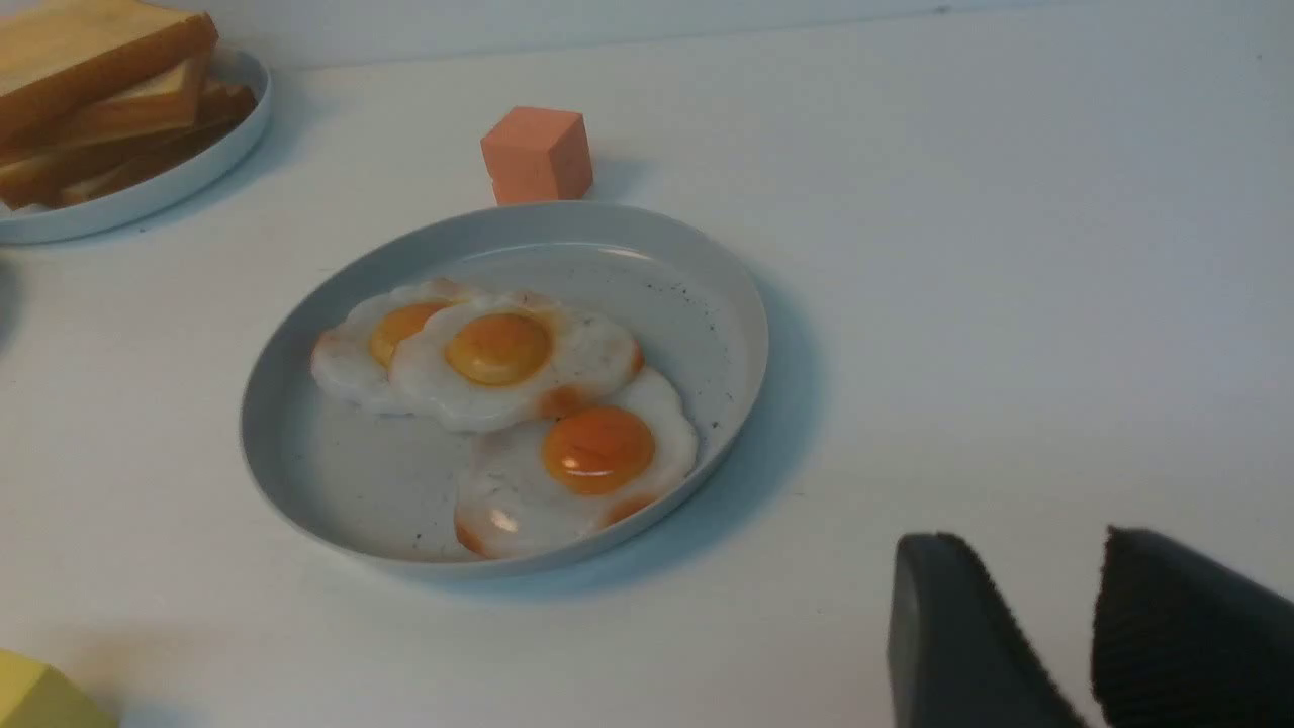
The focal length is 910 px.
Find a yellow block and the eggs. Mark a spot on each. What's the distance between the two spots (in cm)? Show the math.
Yellow block: pixel (40, 698), depth ≈ 23.5 cm
Eggs: pixel (500, 349), depth ≈ 33.9 cm
Gap across the image ≈ 13.6 cm
Depth gap = 33.9 - 23.5 = 10.4 cm
Total distance = sqrt(gap across the image^2 + depth gap^2) = sqrt(13.6^2 + 10.4^2) = 17.1 cm
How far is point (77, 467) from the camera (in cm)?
33.6
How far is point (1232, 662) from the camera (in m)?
0.082
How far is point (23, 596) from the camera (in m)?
0.296
